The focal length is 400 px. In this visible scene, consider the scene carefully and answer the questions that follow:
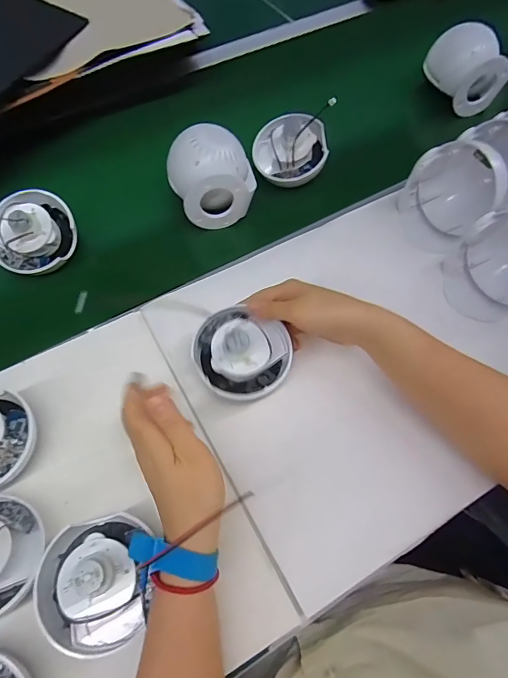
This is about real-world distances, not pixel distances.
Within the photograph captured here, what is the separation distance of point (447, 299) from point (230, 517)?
0.39 m

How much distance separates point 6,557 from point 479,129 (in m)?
0.71

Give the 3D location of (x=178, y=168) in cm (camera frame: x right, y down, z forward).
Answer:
(-9.9, -22.1, 52.1)

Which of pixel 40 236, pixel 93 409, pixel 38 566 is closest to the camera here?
pixel 38 566

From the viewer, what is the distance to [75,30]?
663mm

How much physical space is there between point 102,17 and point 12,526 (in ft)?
2.55

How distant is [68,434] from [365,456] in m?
0.33

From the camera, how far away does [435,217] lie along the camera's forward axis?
57.8 centimetres

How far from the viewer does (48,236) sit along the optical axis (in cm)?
48.7

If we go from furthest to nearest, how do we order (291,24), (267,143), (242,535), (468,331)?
(291,24)
(267,143)
(468,331)
(242,535)

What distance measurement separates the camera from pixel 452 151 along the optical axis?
50.4 centimetres

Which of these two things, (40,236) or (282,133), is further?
(282,133)

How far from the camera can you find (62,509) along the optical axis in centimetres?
38.3

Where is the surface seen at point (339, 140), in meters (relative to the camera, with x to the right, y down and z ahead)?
(0.160, -0.373, 0.769)

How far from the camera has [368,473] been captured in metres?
0.44

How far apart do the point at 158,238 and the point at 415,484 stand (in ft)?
1.58

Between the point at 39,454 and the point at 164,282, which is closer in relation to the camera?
the point at 39,454

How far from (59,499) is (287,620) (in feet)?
0.82

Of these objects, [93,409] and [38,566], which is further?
[93,409]

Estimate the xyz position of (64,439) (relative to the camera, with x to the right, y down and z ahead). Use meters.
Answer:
(-0.202, 0.107, 0.410)

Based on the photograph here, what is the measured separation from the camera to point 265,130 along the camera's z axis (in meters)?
0.59

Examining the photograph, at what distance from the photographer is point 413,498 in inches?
16.30

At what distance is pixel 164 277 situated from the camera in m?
0.62
